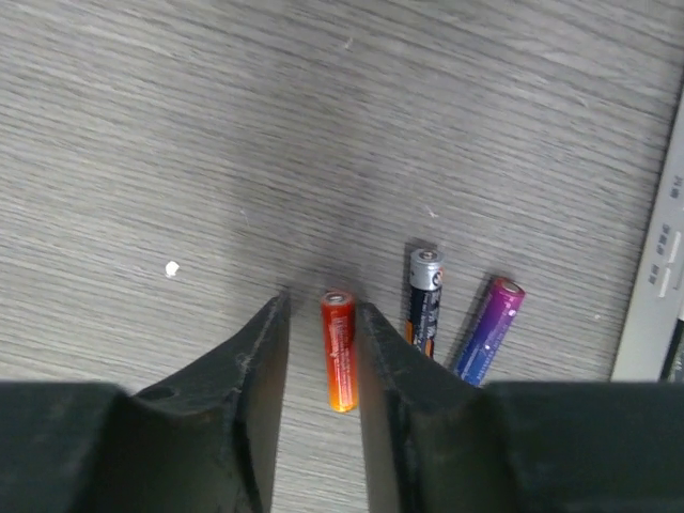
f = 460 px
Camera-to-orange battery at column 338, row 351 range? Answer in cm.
I'd say 15.1 cm.
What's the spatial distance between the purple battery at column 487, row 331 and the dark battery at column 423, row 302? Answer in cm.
That's roughly 2.5 cm.
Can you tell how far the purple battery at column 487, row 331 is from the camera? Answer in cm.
Roughly 14.9 cm from the viewpoint.
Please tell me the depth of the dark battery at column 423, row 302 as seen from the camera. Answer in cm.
I'd say 14.2 cm.
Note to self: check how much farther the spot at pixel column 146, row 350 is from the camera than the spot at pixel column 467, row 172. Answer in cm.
My estimate is 2.2 cm.
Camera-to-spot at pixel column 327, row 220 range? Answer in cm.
13.9 cm, roughly.
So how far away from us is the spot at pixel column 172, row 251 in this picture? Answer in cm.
About 14.2 cm.
